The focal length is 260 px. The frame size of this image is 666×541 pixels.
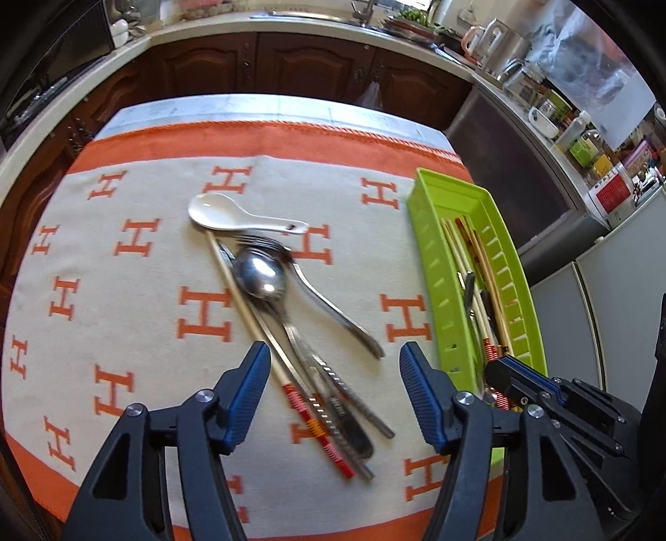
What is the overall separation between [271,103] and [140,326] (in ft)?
1.25

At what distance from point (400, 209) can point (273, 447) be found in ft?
0.89

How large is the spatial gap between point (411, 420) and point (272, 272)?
170 millimetres

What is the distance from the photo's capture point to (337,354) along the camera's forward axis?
19.7 cm

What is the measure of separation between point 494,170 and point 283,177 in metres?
0.69

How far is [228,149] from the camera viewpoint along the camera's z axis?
26.7cm

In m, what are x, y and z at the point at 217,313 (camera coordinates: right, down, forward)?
(-0.091, 0.025, 0.189)

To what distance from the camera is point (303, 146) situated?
0.968ft

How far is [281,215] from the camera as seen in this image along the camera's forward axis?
24.1cm

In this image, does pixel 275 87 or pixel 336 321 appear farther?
pixel 275 87

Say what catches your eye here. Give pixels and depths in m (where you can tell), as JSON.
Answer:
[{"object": "chopstick", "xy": [266, 337]}, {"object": "fork", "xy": [336, 310], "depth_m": 0.205}, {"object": "white ceramic spoon", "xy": [233, 217], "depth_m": 0.221}, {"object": "metal spoon", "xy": [262, 276], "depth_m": 0.200}]

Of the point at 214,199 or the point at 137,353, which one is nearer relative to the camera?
the point at 137,353

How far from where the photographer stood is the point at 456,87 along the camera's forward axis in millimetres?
643

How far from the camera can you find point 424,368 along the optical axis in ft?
0.31

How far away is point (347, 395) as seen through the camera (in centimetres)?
18.1

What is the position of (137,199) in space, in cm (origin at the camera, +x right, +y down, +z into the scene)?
(-21.6, -9.2, 21.3)

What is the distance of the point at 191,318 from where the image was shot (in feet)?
0.59

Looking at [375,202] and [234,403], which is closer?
[234,403]
